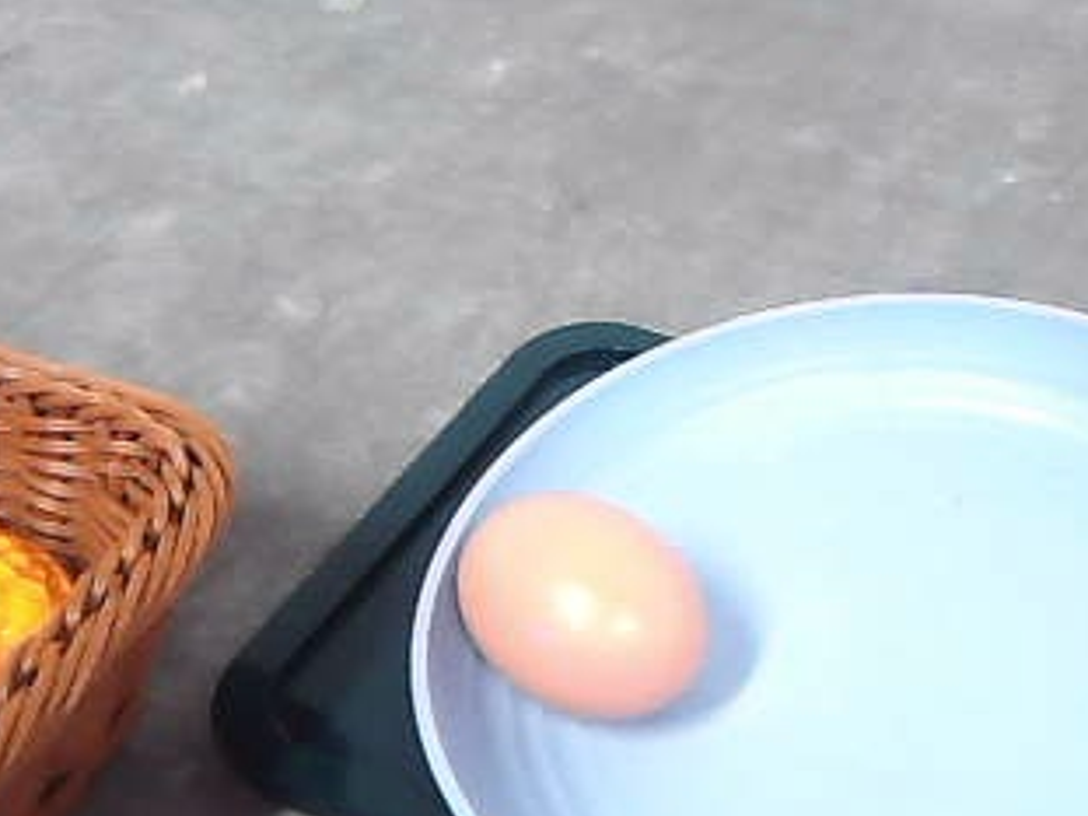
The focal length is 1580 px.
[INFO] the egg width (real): 5.4 cm.
